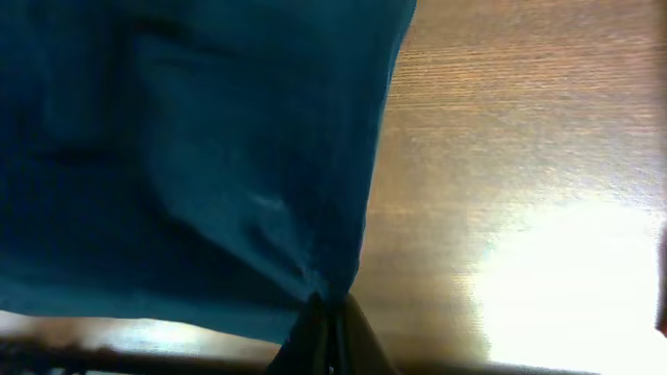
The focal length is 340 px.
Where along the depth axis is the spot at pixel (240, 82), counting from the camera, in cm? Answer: ~26.8 cm
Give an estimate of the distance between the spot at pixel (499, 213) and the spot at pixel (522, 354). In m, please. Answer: ~0.112 m
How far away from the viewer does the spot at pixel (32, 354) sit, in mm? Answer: ~348 mm
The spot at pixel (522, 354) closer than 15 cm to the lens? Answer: no
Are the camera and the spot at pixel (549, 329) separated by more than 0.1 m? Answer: yes
